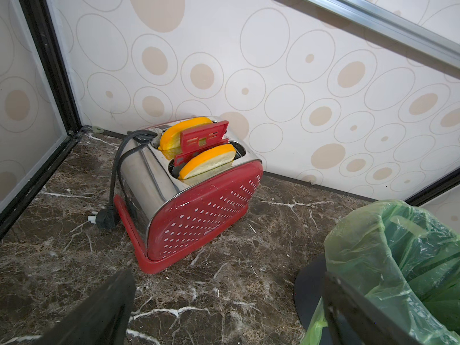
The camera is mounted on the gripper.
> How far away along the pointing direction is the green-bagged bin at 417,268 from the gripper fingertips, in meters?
Looks like 0.168 m.
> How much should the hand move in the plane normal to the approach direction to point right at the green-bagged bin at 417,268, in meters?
The gripper should go 0.340 m right and 0.208 m down.
